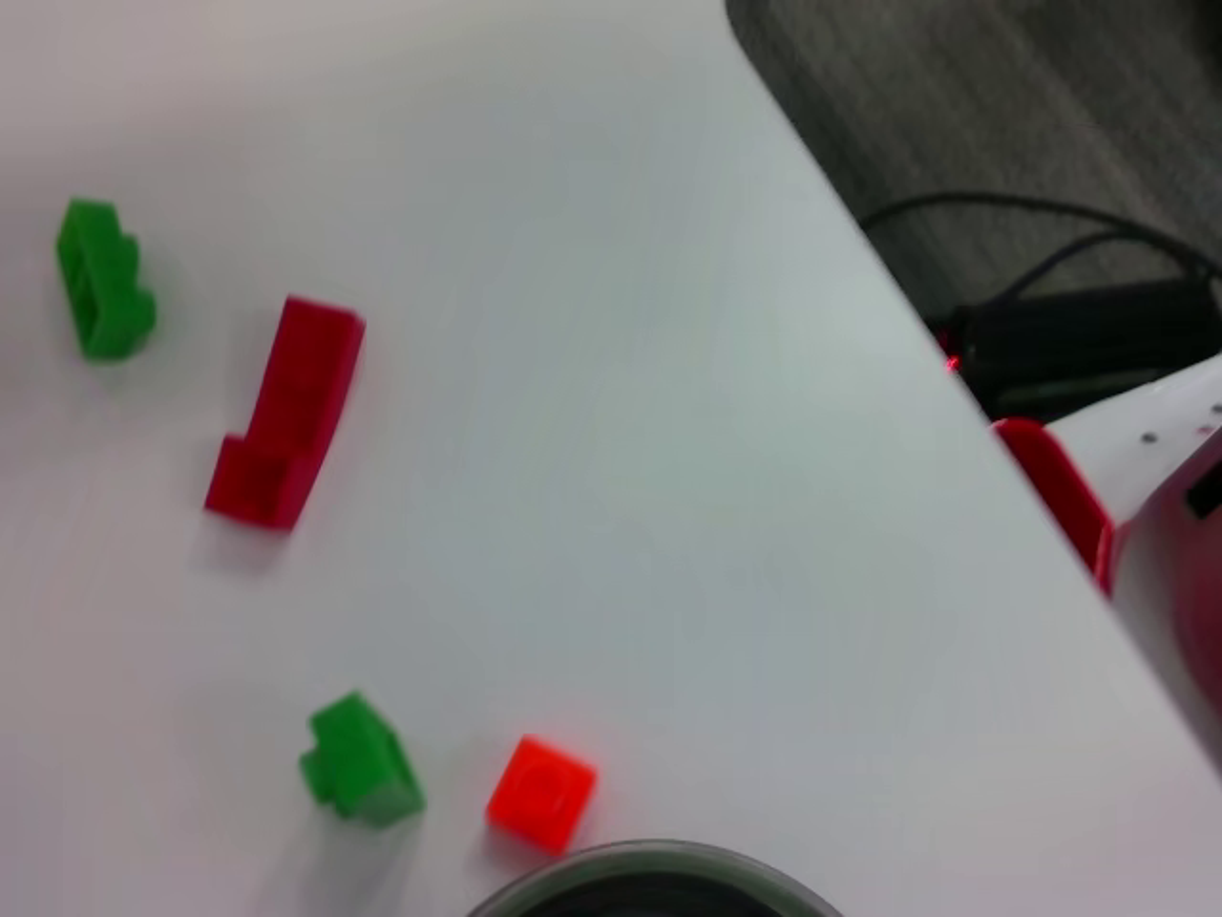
From the viewpoint of this photo, the green block at pixel <100, 258> is 10 in away.
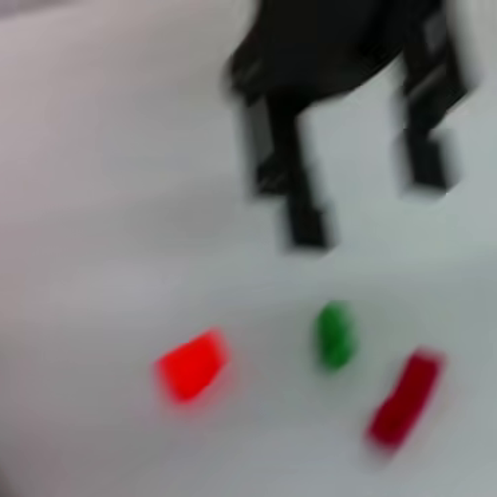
From the viewpoint of this photo, the small red block at pixel <192, 367> is 15 in away.
